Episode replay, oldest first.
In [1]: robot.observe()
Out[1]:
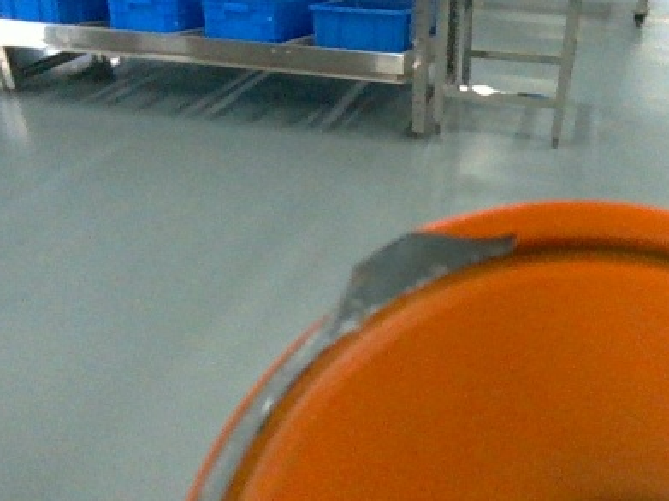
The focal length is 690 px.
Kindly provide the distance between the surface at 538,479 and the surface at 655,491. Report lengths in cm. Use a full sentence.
The Euclidean distance from the surface at 538,479 to the surface at 655,491 measures 2.3 centimetres.
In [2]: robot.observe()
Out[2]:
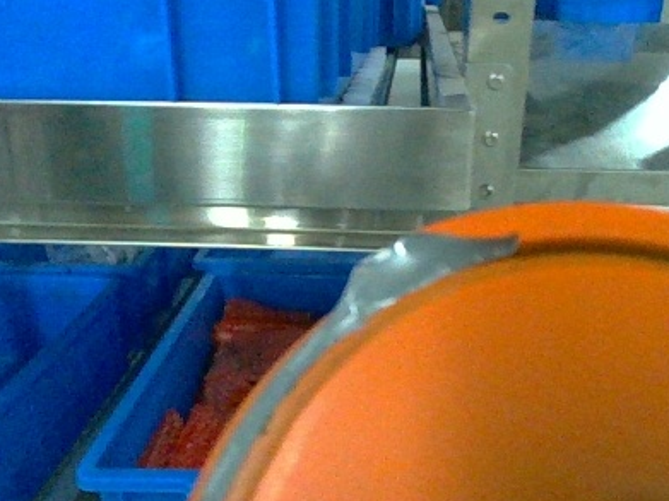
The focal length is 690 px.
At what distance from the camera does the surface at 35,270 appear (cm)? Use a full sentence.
Measured from the camera, the surface at 35,270 is 116.1 centimetres away.
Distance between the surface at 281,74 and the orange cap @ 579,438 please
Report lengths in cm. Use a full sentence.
A string stretched from the surface at 281,74 to the orange cap @ 579,438 would measure 35.3 centimetres.
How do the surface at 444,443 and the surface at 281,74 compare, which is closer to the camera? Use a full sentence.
Looking at the surface at 444,443 and the surface at 281,74, the camera sits closer to the surface at 444,443.
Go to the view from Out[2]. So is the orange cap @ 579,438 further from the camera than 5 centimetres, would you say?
Yes.
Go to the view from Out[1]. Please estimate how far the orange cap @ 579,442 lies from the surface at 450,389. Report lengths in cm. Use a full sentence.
The segment joining the orange cap @ 579,442 and the surface at 450,389 has a length of 2.9 centimetres.
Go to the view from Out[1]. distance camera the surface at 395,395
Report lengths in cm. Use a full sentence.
The scene depth at the surface at 395,395 is 13.7 centimetres.
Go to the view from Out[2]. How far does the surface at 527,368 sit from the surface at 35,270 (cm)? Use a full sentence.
A straight line from the surface at 35,270 to the surface at 527,368 would be 116.2 centimetres long.
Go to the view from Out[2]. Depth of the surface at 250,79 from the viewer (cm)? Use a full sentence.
The surface at 250,79 lies at roughly 43.3 centimetres from the camera.
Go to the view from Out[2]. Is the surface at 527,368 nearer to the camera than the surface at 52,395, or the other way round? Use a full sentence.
Of the surface at 527,368 and the surface at 52,395, the one nearer the lens is the surface at 527,368.
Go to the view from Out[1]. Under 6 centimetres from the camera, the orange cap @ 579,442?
No.
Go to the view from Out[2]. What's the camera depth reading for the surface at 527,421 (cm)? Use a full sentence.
The distance between the lens and the surface at 527,421 is 11.6 centimetres.
